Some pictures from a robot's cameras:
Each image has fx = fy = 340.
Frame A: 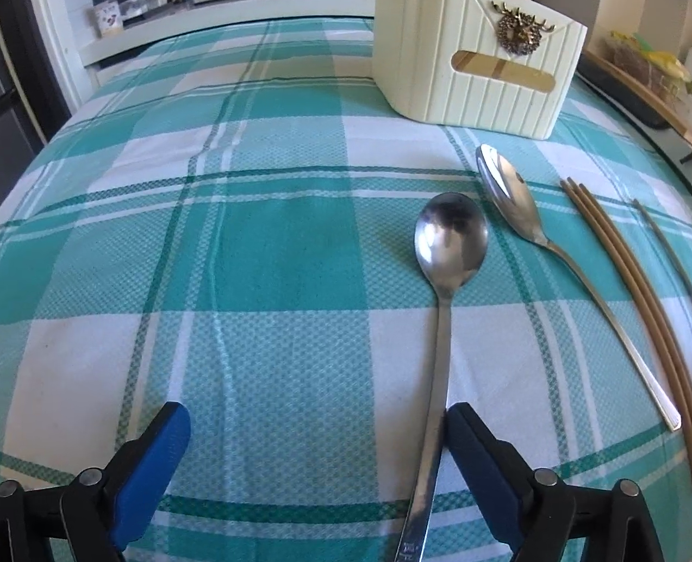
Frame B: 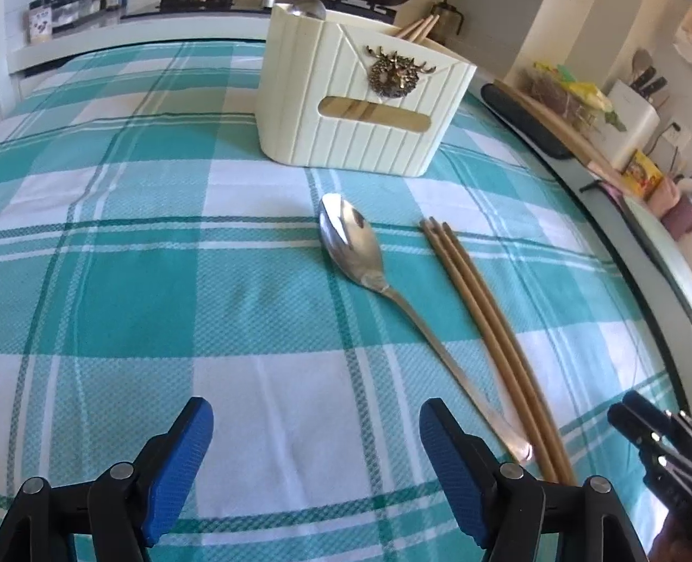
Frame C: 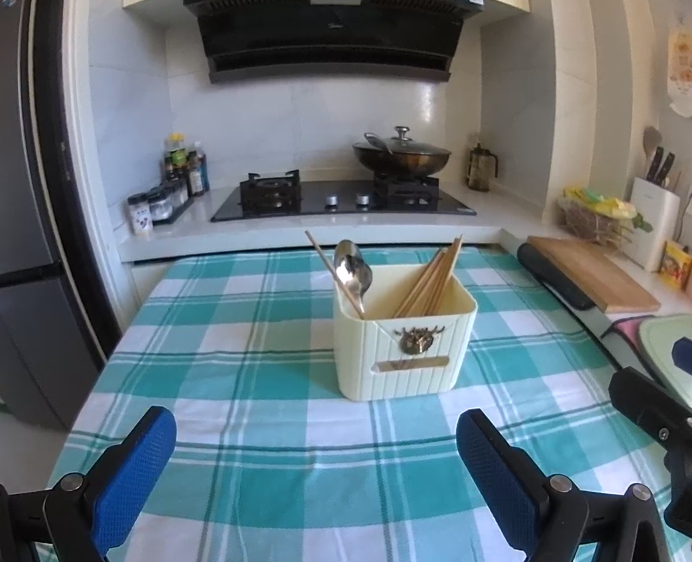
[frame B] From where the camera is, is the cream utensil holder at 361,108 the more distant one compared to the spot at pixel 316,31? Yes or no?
yes
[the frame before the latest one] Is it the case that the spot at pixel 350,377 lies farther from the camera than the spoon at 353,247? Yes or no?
no
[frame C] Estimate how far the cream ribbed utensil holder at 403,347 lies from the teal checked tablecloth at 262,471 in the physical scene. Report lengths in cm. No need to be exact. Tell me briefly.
Estimated: 20 centimeters.
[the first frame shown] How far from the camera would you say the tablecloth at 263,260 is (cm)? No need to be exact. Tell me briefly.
Looks like 15 centimeters.
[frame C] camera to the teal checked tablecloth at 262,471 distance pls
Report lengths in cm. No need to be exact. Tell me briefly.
Depth: 30 centimeters.
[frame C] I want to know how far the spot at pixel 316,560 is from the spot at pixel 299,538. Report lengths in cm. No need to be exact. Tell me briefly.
It comes to 3 centimeters.
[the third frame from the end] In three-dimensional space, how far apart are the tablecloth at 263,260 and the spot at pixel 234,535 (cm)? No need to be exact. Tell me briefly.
Approximately 11 centimeters.
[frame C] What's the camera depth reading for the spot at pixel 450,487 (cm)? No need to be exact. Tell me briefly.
29 centimeters from the camera.
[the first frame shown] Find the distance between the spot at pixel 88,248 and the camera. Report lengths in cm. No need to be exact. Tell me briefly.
15 centimeters from the camera.
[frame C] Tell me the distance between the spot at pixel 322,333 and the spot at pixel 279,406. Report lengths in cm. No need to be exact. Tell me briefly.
It comes to 16 centimeters.
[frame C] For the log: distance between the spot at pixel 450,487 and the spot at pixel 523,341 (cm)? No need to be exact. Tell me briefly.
Close to 31 centimeters.
